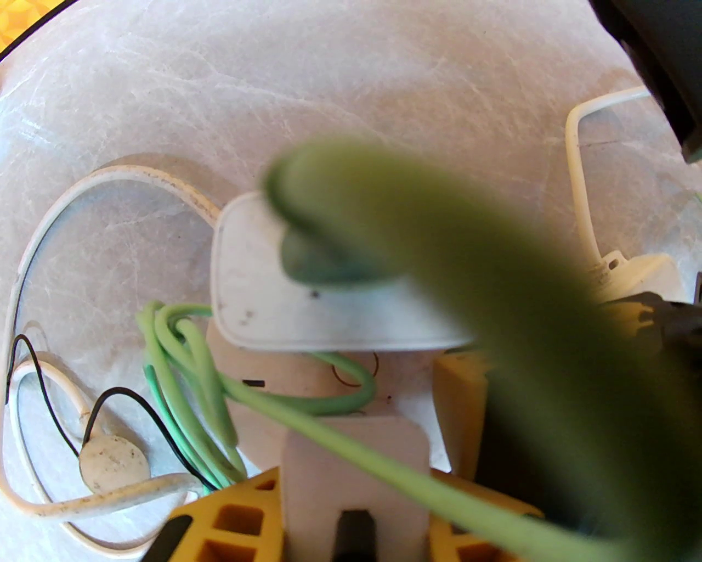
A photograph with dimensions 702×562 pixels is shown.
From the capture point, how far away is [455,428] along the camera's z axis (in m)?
0.087

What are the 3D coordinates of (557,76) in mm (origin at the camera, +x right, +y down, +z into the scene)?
(113, -117, 144)

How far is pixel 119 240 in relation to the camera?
0.150m

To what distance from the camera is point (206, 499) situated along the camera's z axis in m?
0.065

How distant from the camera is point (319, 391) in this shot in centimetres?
13.5

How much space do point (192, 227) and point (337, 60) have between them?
10.4 centimetres

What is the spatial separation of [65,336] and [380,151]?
184 mm

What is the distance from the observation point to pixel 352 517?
5.8cm

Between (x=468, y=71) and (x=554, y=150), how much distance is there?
0.186ft

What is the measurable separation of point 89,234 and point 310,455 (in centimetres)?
16.5

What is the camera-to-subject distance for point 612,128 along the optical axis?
0.142 metres

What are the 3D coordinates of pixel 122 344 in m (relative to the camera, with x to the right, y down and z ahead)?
(-0.107, 0.024, 0.148)

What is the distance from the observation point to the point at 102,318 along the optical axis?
14.9cm

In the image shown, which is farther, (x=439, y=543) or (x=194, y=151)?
(x=194, y=151)

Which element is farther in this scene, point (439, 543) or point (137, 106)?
point (137, 106)

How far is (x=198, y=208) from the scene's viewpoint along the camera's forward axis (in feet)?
0.487

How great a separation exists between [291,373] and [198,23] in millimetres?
199

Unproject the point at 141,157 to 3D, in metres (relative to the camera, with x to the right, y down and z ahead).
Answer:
(-0.102, -0.067, 0.151)

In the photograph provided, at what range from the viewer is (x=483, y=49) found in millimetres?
146

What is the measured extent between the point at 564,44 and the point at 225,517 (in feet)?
0.851
